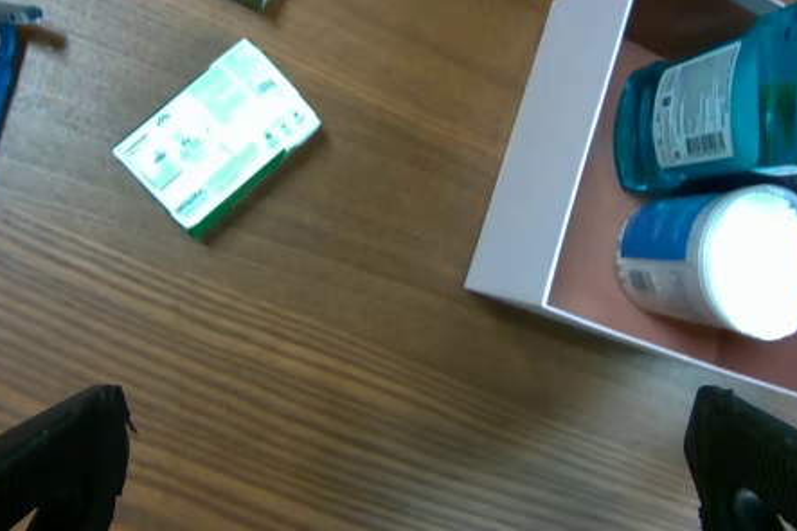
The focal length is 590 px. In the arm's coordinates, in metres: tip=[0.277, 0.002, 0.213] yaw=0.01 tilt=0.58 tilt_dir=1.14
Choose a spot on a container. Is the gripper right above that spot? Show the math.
Container: at (724, 260)
Where the gripper would land: (293, 296)
Gap right in the picture ≈ 0.208 m
Gap up in the picture ≈ 0.021 m
Picture right, in the arm's axes = (cos(yaw), sin(yaw)) = (cos(0.01), sin(0.01)) = (1.000, 0.010)
Picture up, in the arm's axes = (-sin(yaw), cos(yaw)) = (-0.010, 1.000)
Move = gap right · picture right + gap up · picture up = 0.208 · (1.000, 0.010) + 0.021 · (-0.010, 1.000) = (0.208, 0.023) m
New position = tip + move = (0.277, 0.002) + (0.208, 0.023) = (0.485, 0.025) m
Distance to move = √(0.208² + 0.023²) = 0.209 m
Lined up (within 0.02 m)? 0.209 ≥ 0.02, so no
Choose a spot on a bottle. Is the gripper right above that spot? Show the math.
Bottle: at (731, 114)
Where the gripper would land: (293, 296)
Gap right in the picture ≈ 0.197 m
Gap up in the picture ≈ 0.091 m
Picture right, in the arm's axes = (cos(yaw), sin(yaw)) = (cos(0.01), sin(0.01)) = (1.000, 0.010)
Picture up, in the arm's axes = (-sin(yaw), cos(yaw)) = (-0.010, 1.000)
Move = gap right · picture right + gap up · picture up = 0.197 · (1.000, 0.010) + 0.091 · (-0.010, 1.000) = (0.196, 0.093) m
New position = tip + move = (0.277, 0.002) + (0.196, 0.093) = (0.473, 0.095) m
Distance to move = √(0.196² + 0.093²) = 0.217 m
Lined up (within 0.02 m)? 0.217 ≥ 0.02, so no
